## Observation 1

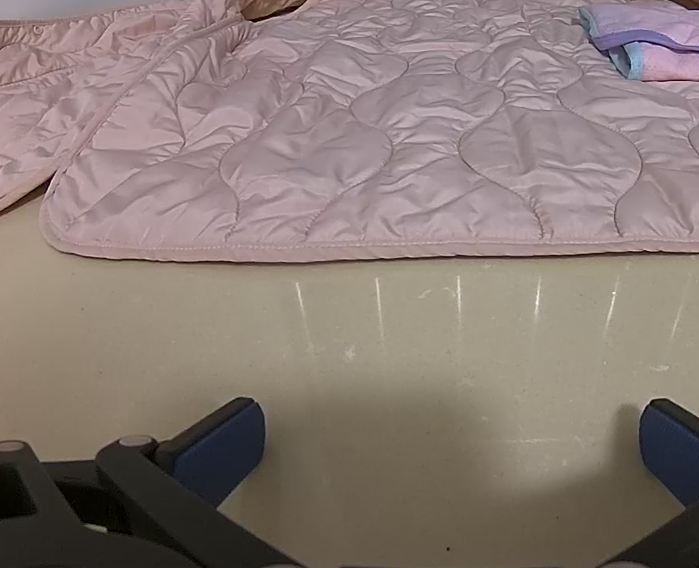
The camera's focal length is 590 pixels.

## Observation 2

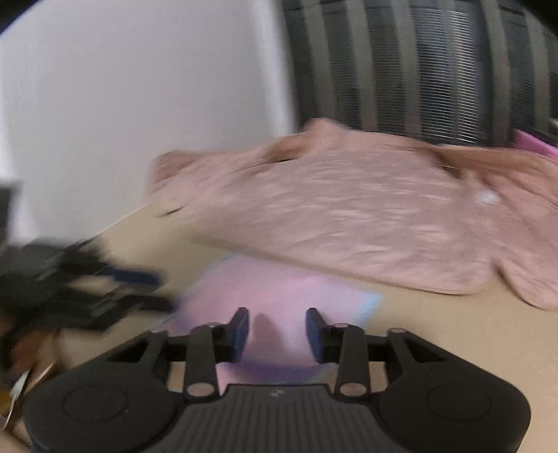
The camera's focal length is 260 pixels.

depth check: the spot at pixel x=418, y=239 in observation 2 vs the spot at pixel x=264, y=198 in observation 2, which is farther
The spot at pixel x=264, y=198 in observation 2.

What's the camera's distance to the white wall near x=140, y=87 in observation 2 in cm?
Around 48.1cm.

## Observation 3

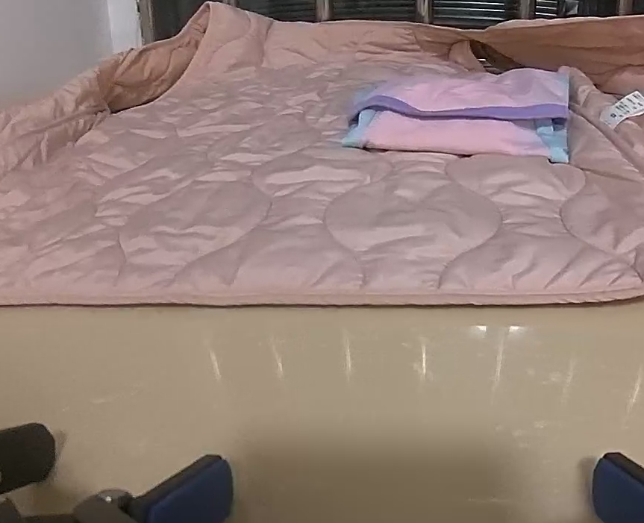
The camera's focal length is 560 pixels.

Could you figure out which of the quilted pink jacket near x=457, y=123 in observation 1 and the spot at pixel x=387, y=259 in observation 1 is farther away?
The quilted pink jacket near x=457, y=123 in observation 1.

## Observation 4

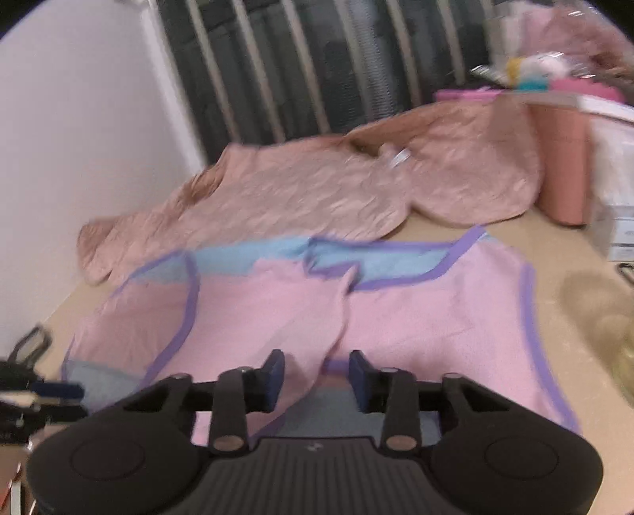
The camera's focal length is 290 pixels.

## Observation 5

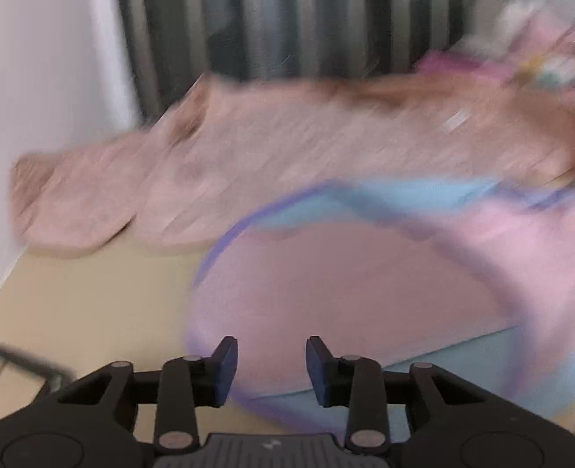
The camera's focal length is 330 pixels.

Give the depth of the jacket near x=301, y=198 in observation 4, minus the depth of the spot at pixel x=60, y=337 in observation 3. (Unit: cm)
23.8cm.

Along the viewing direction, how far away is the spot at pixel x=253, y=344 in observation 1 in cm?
Around 19.2cm.

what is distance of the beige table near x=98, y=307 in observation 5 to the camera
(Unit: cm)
Around 24.1cm.

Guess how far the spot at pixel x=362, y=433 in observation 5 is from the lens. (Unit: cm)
Around 5.8cm.

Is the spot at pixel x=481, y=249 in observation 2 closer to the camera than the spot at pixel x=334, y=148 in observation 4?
Yes.

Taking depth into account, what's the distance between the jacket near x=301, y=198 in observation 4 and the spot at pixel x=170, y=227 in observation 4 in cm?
Around 28.9cm.

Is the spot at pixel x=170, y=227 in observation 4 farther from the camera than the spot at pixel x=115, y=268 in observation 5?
Yes.

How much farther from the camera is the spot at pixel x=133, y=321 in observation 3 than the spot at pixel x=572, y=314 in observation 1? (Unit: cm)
5.2cm.

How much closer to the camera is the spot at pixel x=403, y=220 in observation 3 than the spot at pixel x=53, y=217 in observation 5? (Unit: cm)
8.5cm.

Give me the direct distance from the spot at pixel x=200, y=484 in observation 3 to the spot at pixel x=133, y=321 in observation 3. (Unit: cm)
Around 13.9cm.

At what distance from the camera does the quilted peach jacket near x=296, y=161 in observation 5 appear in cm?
Around 44.0cm.

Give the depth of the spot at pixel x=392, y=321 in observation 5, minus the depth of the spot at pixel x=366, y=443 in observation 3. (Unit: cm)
4.7cm.

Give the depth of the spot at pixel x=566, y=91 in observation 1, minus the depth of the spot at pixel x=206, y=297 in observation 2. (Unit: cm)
4.8cm.

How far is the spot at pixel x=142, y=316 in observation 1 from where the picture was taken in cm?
Around 21.0cm.

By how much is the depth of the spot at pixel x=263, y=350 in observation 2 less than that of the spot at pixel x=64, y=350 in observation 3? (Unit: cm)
3.1cm.

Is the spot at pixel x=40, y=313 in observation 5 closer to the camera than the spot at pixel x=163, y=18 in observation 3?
Yes.

